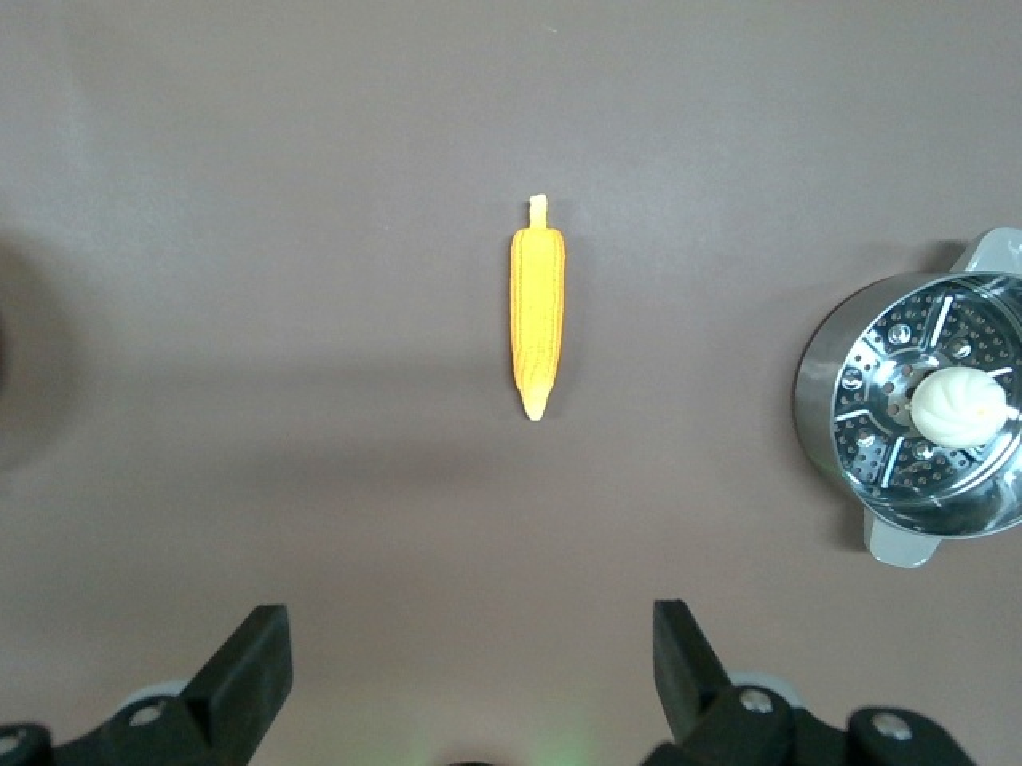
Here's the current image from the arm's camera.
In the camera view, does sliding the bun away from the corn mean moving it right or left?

right

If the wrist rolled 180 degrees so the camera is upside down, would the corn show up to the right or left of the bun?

right

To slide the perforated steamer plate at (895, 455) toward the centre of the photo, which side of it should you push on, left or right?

right

